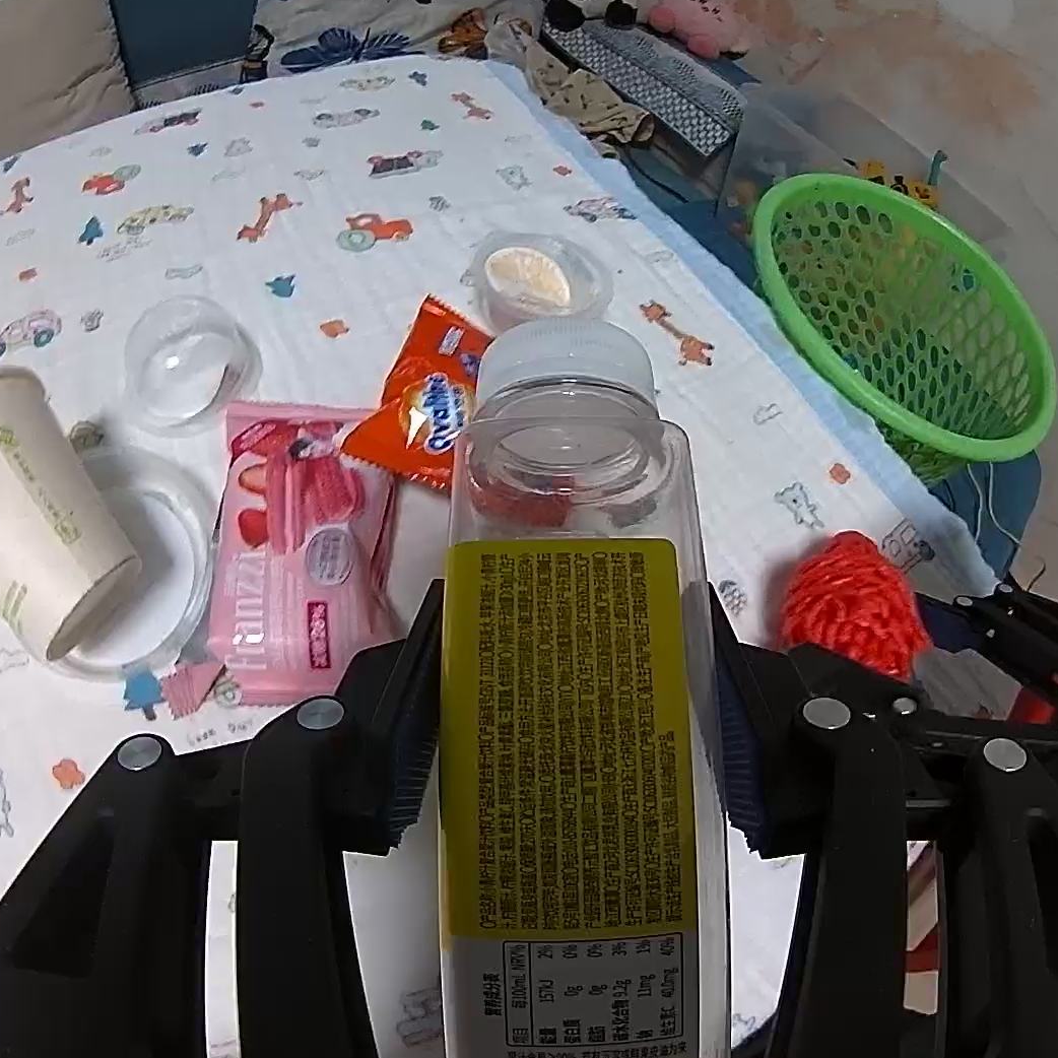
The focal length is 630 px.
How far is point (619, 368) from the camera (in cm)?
11.4
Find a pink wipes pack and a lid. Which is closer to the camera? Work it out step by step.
Pink wipes pack: at (306, 517), depth: about 19.7 cm
Lid: at (554, 347), depth: about 11.4 cm
Depths: 11.4 < 19.7
Answer: lid
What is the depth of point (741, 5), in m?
1.04
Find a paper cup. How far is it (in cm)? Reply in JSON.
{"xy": [58, 572], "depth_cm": 13.9}
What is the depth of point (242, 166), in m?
0.36
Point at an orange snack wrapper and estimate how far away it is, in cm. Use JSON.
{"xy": [430, 388], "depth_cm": 23.5}
